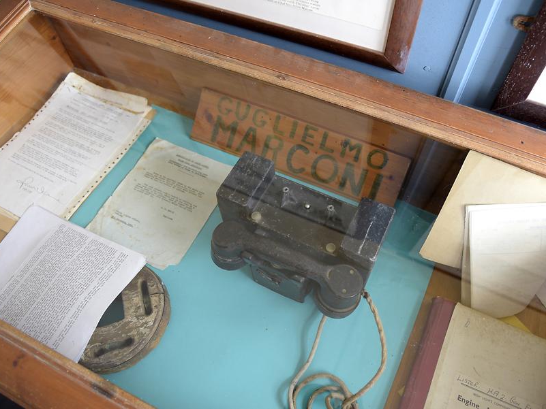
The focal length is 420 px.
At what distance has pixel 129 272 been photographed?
3.29 ft

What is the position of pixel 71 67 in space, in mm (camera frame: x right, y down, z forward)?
(-646, -441, 1355)

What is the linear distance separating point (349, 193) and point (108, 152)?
2.38 ft

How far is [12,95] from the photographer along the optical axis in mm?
1238

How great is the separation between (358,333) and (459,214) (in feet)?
1.12

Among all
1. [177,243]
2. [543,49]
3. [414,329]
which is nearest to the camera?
[543,49]

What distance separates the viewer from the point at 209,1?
110 cm

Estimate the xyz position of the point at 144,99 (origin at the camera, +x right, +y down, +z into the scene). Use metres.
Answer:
(-0.40, -0.33, 1.32)

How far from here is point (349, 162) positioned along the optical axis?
3.33 feet

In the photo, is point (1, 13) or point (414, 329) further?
point (1, 13)

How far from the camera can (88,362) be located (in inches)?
34.7

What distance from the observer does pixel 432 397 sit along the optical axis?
32.2 inches

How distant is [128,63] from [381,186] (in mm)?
796

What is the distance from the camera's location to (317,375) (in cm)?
88

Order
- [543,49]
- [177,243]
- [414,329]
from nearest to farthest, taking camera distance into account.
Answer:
[543,49] → [414,329] → [177,243]

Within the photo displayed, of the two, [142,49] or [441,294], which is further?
[142,49]

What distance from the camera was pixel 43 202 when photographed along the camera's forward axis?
117cm

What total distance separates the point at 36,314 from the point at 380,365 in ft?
2.53

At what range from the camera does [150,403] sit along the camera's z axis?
31.8 inches

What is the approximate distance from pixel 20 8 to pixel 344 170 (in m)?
0.97

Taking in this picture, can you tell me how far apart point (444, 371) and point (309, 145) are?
59 cm

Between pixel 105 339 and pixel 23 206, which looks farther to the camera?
pixel 23 206

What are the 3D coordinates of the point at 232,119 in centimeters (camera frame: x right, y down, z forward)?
(-11, -23, 113)
